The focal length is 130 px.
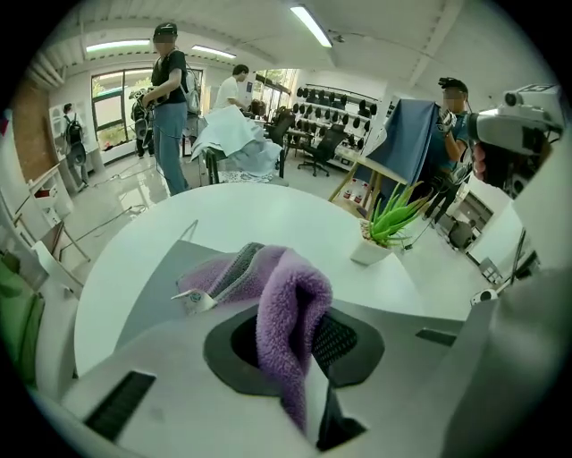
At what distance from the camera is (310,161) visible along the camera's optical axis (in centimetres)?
300.6

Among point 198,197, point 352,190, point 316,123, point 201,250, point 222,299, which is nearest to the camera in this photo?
point 222,299

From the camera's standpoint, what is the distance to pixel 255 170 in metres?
0.87

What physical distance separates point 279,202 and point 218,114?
3.068 ft

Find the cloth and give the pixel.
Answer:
[288, 303]

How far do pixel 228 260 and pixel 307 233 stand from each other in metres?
0.13

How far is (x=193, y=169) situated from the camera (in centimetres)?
179.9

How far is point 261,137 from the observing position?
844 millimetres

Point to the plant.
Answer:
[389,226]

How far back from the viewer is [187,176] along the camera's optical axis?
5.284 ft

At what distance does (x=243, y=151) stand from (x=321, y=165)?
238.3 centimetres

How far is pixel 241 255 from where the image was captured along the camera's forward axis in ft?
0.41

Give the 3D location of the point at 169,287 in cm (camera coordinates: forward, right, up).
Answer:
(9.9, -11.7, -5.8)

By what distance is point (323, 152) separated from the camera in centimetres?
241.6

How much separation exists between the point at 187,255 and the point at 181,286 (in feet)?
0.13

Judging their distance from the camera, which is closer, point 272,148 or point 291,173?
point 272,148

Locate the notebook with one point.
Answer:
[159,289]

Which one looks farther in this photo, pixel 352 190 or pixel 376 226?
pixel 352 190

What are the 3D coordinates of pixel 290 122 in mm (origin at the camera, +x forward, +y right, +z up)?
(2001, 30, 1840)

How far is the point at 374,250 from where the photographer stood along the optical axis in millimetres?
156
